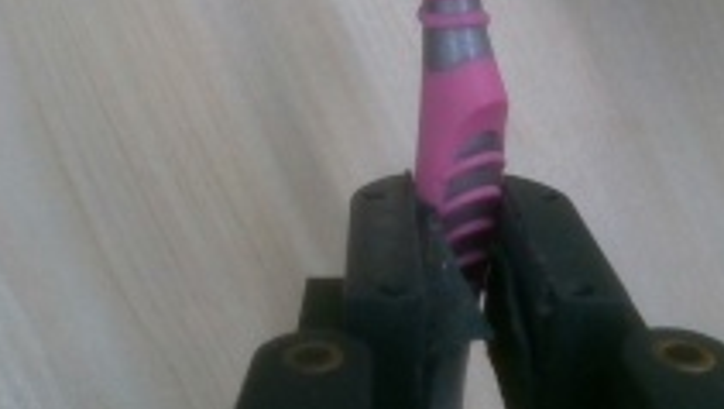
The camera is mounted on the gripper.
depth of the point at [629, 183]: 17.0 cm
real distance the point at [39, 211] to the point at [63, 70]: 3.1 cm
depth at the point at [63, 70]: 16.1 cm
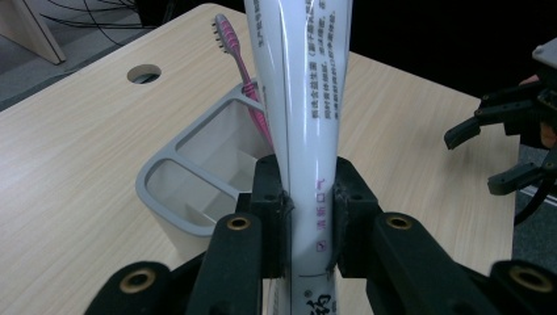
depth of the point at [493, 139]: 39.3 cm
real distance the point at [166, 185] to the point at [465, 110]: 43.4 cm
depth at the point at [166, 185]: 20.3 cm
